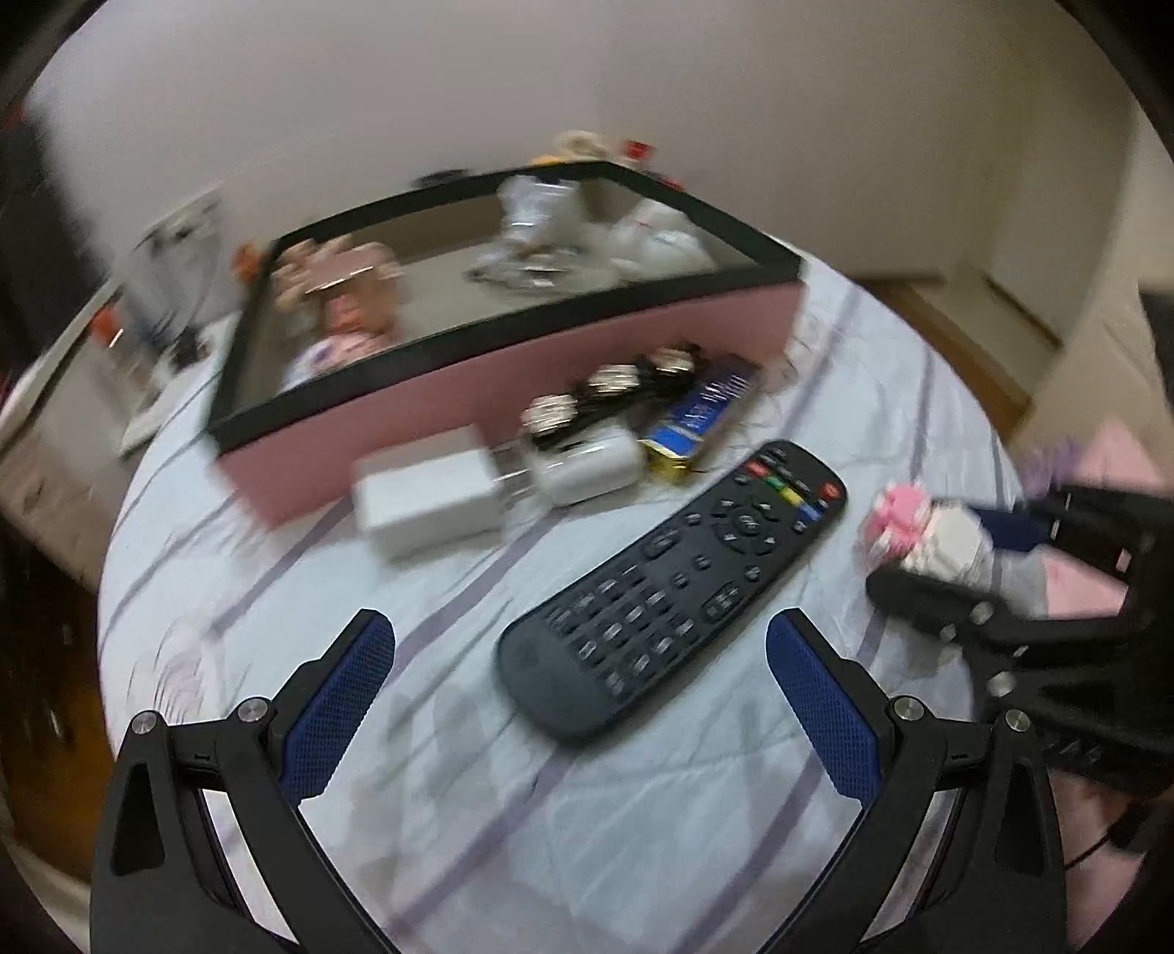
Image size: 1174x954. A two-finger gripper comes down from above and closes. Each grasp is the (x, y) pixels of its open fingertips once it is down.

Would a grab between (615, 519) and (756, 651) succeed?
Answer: Yes

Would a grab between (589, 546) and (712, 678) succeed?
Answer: Yes

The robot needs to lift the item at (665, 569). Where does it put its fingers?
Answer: [[641, 506], [769, 633]]

